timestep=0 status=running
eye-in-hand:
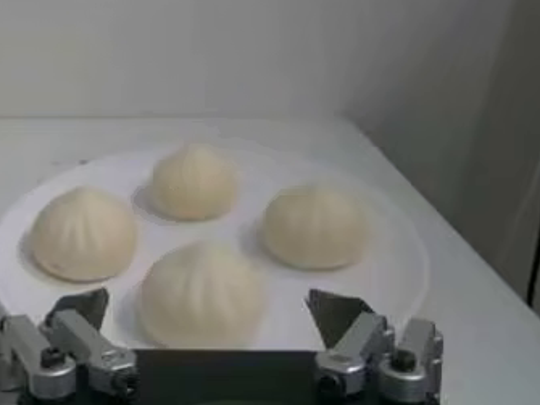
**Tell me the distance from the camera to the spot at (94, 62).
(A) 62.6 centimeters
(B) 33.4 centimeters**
A

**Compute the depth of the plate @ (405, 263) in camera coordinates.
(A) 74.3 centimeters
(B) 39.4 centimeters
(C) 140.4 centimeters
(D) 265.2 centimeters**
B

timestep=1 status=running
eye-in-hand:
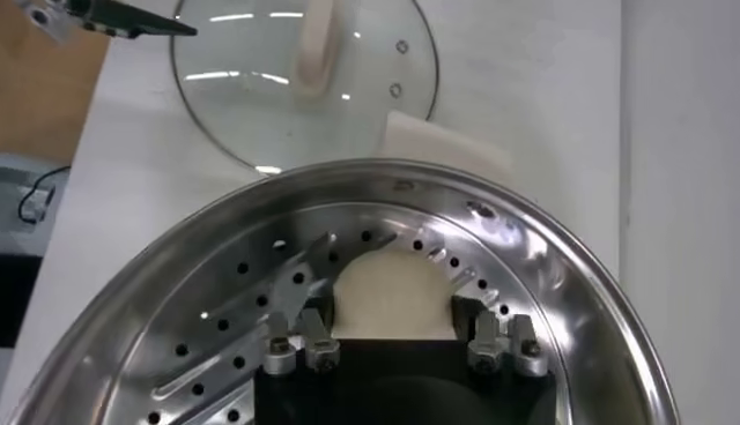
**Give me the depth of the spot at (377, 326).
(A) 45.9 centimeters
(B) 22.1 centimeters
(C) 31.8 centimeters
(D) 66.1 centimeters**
B

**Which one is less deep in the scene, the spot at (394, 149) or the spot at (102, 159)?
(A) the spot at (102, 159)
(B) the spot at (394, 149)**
B

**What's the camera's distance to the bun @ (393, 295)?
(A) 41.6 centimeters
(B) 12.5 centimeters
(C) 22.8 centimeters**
C

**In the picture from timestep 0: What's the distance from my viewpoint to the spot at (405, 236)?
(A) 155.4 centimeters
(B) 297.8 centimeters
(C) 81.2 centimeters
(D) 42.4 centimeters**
D

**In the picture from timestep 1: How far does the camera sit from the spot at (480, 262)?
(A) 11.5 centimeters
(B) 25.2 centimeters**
B

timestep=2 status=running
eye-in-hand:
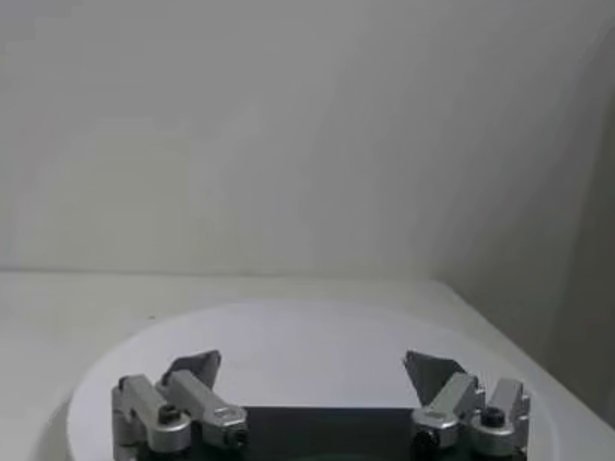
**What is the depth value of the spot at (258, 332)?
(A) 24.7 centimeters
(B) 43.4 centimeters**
B

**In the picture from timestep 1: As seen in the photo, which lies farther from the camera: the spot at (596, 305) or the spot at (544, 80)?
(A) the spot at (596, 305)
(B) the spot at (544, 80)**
B

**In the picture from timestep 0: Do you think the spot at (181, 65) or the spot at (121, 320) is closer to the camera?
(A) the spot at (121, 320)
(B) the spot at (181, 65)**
A

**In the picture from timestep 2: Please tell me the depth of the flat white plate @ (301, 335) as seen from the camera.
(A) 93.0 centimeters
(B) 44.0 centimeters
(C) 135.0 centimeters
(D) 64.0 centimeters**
B

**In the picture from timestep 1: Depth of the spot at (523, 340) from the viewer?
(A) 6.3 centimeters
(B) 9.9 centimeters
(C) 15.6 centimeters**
C

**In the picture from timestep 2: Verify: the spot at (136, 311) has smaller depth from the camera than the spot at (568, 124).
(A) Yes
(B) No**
A

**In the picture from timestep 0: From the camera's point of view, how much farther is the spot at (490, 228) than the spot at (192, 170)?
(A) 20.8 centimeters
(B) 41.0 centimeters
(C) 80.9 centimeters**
B

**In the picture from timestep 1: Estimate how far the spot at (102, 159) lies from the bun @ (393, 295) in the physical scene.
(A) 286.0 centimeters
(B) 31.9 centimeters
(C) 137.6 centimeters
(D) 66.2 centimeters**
B

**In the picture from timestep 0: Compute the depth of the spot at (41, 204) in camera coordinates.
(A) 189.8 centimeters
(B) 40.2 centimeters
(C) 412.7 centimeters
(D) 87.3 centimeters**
B

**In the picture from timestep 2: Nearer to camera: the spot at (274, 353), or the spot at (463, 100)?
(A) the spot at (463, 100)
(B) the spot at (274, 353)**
B

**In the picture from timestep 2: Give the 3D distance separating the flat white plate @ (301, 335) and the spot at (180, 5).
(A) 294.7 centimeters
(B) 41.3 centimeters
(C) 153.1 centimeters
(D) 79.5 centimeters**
B

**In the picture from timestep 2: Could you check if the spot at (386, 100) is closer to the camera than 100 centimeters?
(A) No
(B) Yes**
B

